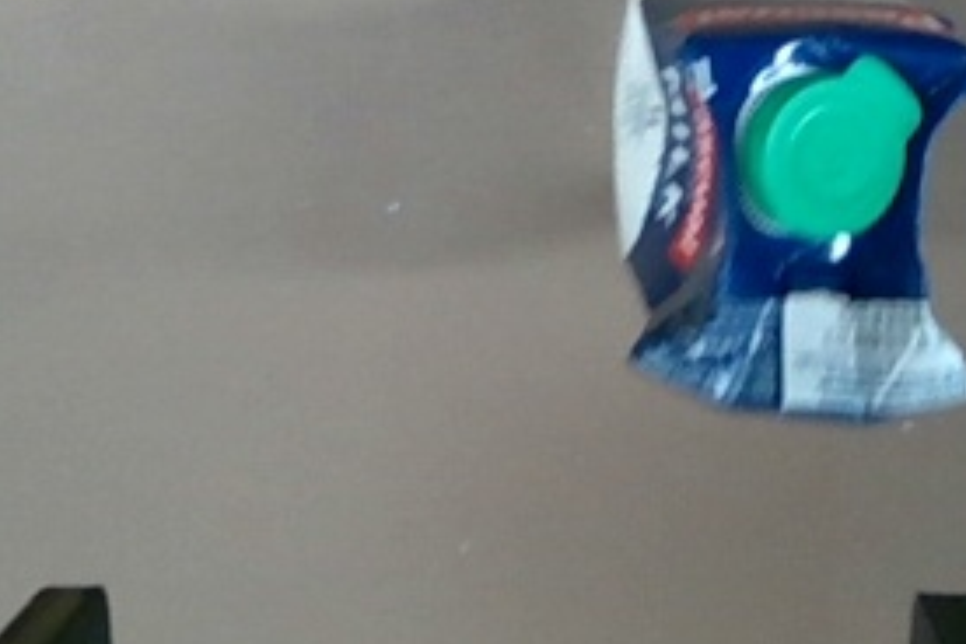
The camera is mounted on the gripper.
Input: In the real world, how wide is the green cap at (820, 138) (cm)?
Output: 3.6
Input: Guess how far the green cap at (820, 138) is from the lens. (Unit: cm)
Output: 25.4
